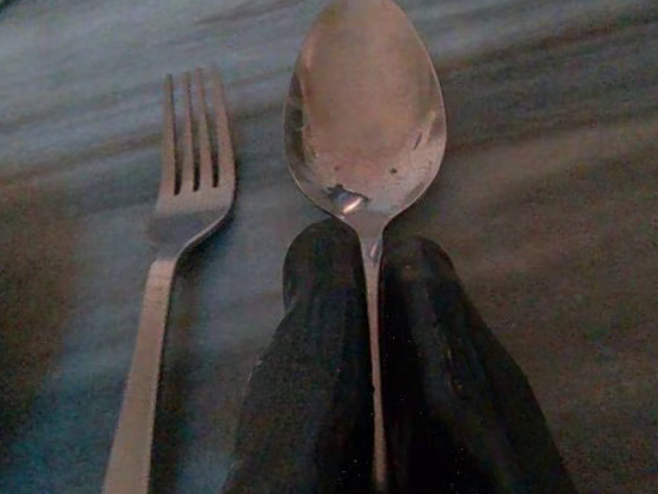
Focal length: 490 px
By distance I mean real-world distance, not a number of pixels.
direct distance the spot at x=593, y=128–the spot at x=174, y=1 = 17.9 cm
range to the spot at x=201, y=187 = 12.8 cm
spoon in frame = yes
